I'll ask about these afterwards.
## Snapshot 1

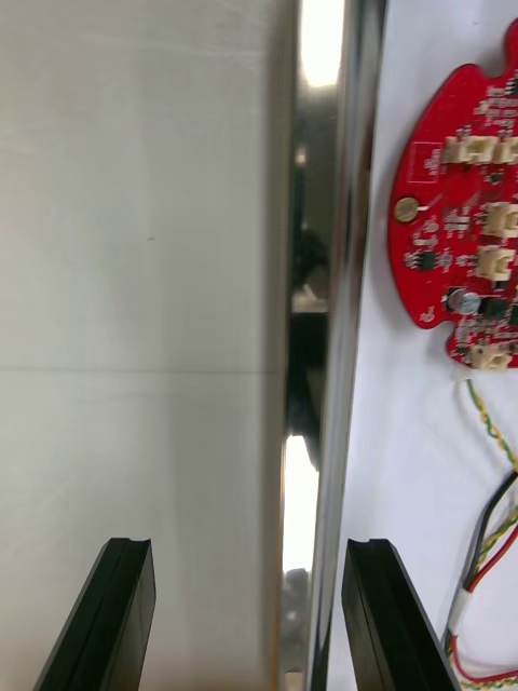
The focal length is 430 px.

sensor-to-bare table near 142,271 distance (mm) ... 133
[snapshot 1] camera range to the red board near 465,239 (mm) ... 120
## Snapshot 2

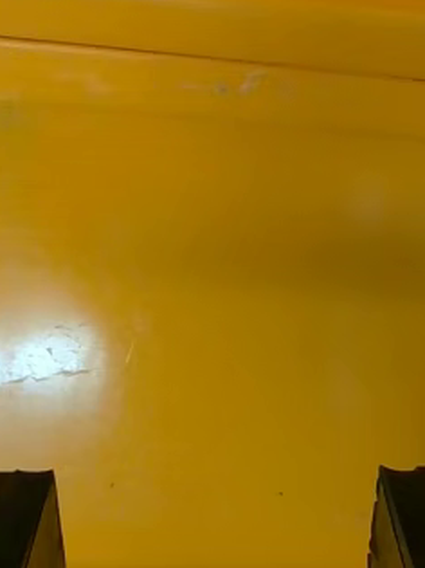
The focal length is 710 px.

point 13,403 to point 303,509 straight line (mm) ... 130
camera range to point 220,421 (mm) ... 293
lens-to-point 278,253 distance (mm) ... 255
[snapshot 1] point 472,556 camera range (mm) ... 169
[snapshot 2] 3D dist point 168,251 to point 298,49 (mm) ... 113
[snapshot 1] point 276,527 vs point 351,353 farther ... point 276,527
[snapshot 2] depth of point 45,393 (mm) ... 282
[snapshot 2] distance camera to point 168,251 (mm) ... 253
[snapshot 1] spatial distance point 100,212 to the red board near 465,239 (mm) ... 107
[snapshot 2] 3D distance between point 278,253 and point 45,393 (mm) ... 105
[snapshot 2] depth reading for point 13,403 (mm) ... 284
